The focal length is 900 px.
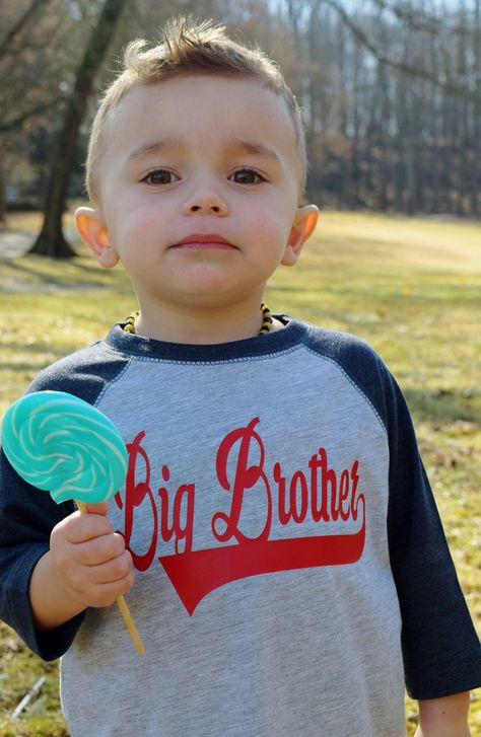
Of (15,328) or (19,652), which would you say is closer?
(19,652)

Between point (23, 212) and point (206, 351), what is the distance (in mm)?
39175

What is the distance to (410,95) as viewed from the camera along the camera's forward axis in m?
62.0

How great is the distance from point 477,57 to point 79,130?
1260 cm

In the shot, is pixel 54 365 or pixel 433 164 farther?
pixel 433 164

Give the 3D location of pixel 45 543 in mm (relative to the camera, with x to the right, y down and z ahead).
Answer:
(-343, 308, 1588)

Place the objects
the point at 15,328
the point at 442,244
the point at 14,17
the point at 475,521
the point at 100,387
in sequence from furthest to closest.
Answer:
the point at 442,244, the point at 14,17, the point at 15,328, the point at 475,521, the point at 100,387

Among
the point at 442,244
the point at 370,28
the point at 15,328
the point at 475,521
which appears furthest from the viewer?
the point at 370,28

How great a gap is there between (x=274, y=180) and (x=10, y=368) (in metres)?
5.13

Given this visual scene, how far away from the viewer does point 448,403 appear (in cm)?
571

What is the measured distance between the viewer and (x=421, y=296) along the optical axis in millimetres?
13000

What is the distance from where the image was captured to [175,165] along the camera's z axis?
166cm

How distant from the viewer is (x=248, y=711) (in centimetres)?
150

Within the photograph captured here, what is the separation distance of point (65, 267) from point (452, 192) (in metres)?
48.6

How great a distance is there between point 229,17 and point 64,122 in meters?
16.7

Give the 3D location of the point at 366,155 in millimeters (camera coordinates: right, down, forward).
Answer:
(8456, -14263, 60562)

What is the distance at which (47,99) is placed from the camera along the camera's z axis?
91.3 feet

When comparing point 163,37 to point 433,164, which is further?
point 433,164

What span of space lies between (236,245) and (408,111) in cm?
6402

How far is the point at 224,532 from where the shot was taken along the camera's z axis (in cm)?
154

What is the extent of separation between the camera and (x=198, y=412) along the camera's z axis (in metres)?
1.60

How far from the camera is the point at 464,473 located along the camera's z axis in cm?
426

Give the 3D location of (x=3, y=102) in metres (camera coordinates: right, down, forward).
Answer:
(-6.91, -7.75, 26.39)
